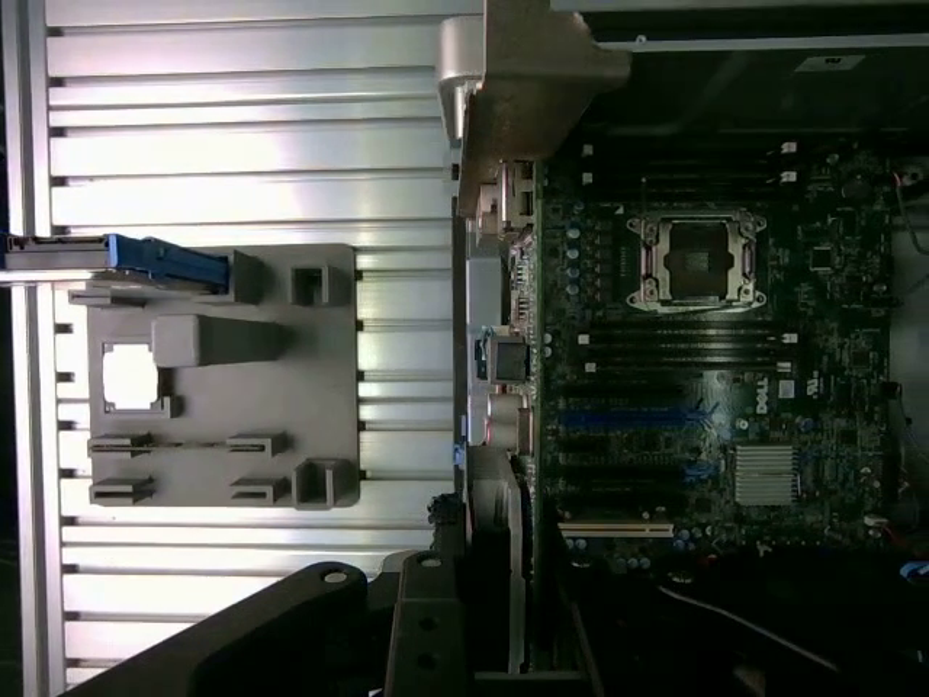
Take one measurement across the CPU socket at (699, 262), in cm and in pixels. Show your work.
Actual size ≈ 8.4 cm
Edges: (640, 262), (755, 262)
Apparent size = 755 − 640 = 115 px
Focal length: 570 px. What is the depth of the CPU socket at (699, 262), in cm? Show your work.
Depth = focal length × actual size ÷ apparent size = 570 × 8.4 ÷ 115 = 41.6 cm
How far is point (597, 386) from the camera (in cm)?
42.5
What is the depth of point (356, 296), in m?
0.452
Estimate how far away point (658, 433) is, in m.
0.427
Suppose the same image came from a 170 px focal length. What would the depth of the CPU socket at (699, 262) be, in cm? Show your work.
Depth = focal length × actual size ÷ apparent size = 170 × 8.4 ÷ 115 = 12.4 cm
